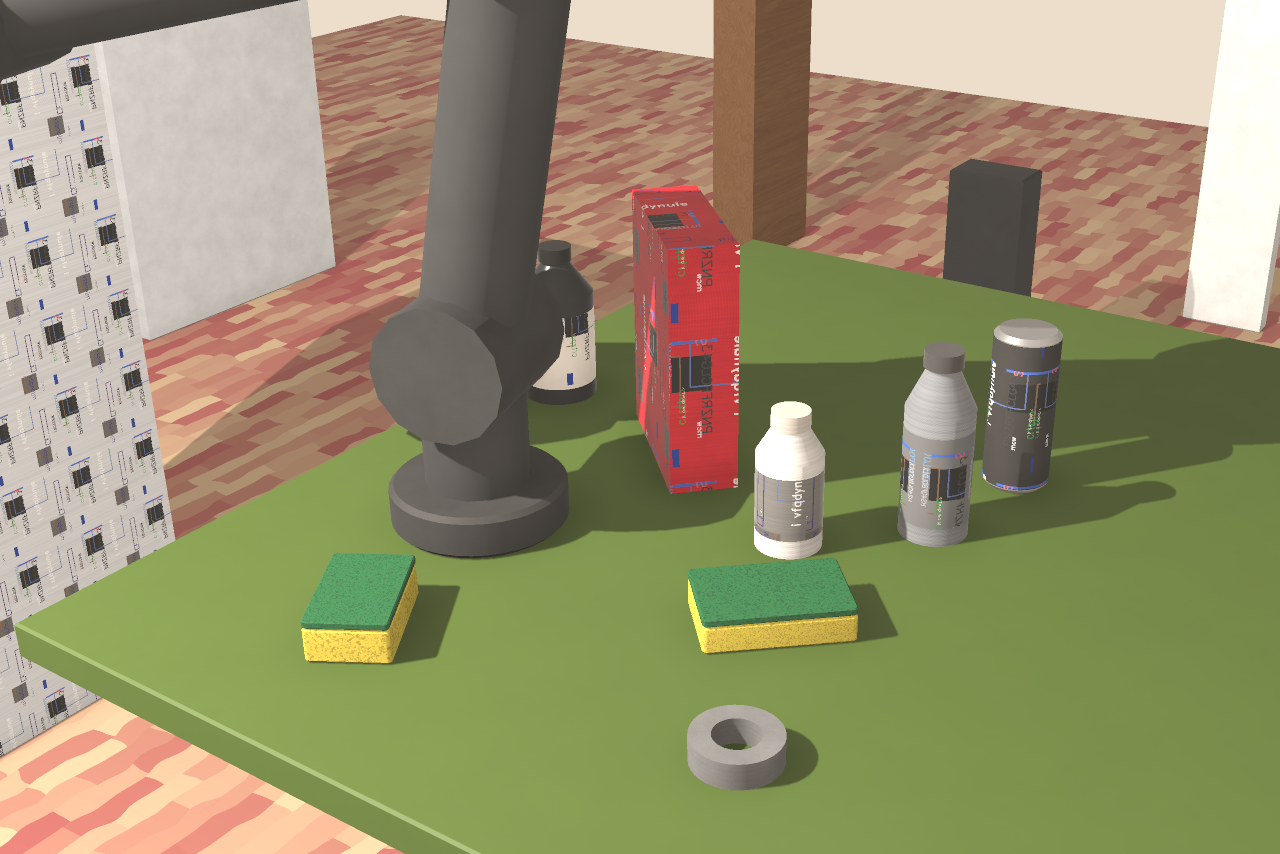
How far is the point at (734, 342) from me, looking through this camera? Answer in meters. 1.26
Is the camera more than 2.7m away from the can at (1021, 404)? Nope.
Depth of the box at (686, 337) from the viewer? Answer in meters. 1.25
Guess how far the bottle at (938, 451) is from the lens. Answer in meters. 1.19
